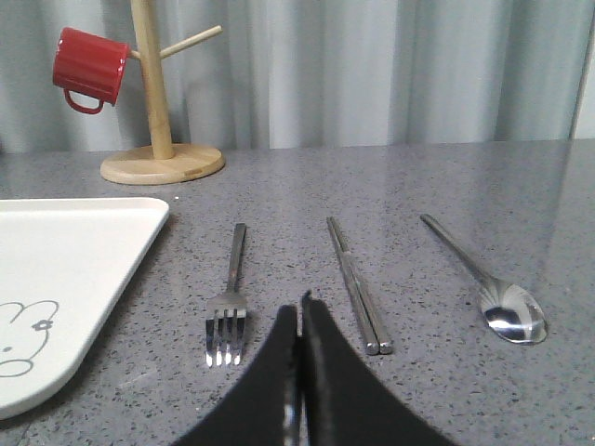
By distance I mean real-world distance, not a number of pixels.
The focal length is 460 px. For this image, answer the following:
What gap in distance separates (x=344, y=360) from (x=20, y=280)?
32.0cm

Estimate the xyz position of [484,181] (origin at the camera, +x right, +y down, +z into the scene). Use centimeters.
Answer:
(21.5, -3.5, 52.0)

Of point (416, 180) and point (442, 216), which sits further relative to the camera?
point (416, 180)

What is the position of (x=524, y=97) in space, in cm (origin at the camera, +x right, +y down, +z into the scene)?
(33.1, -16.6, 66.5)

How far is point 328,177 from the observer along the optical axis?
54.2 cm

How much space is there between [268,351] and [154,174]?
47.2cm

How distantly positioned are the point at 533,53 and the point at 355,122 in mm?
259

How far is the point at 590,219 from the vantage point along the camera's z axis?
41.9cm

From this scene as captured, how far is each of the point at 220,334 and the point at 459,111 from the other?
0.54m

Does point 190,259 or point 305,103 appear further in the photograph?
point 305,103

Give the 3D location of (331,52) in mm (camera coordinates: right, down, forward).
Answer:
(50, -218, 628)

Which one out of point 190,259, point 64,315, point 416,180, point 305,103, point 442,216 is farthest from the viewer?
point 305,103

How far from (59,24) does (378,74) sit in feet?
1.41

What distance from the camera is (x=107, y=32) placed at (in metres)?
0.61

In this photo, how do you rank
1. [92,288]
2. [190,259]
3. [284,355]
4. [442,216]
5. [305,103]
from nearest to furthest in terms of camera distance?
[284,355]
[92,288]
[190,259]
[442,216]
[305,103]

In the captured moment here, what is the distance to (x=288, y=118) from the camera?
0.65m

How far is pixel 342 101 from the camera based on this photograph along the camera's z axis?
65.5 centimetres

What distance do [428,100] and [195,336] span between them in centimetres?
52.0

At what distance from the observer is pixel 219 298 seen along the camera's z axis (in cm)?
28.2

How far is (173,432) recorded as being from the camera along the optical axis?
8.15 inches

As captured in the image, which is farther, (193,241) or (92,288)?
(193,241)

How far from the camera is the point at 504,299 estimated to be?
0.28m

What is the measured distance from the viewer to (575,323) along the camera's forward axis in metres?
0.28
